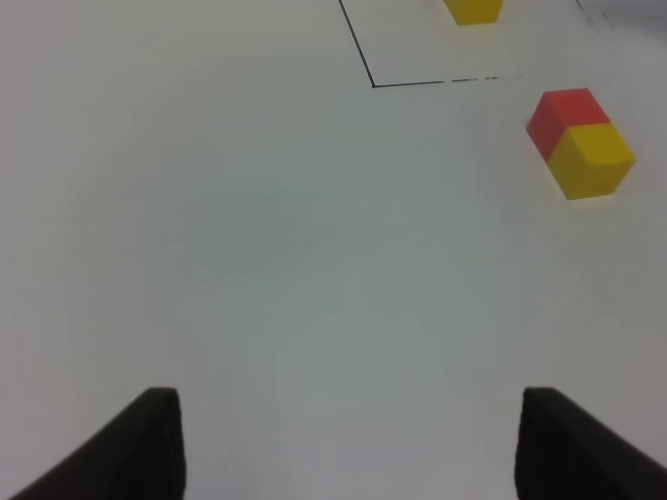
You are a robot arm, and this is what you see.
- Of point x=413, y=26 and point x=417, y=342, which lies nearer to the camera?
= point x=417, y=342
- Where along the depth axis is point x=264, y=413, counting from the camera? Measure in cm.
= 37.6
- Who's closer to the camera, point x=193, y=218 or point x=20, y=469?
= point x=20, y=469
- How far away from the viewer does point x=553, y=17 sit? Measure in cm.
= 69.3
- Does point x=468, y=344 lie beyond 20 cm of the camera? (yes/no)
= Yes.
